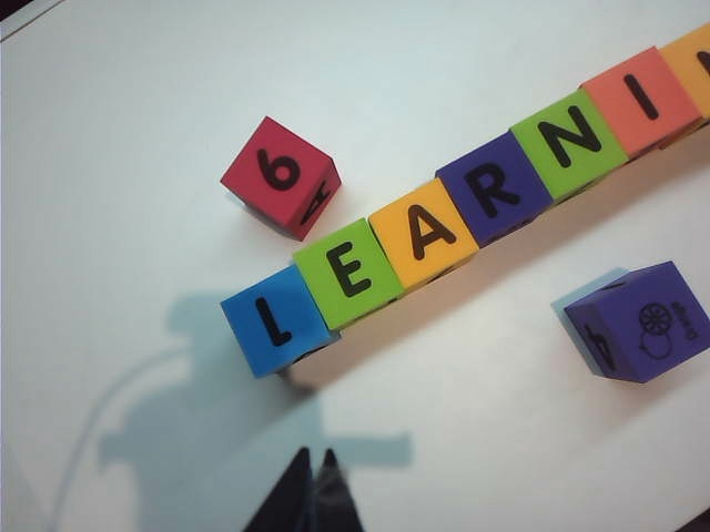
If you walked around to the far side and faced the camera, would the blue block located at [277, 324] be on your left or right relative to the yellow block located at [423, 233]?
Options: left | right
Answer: right
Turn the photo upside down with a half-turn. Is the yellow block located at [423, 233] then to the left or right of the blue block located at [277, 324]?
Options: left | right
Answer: left
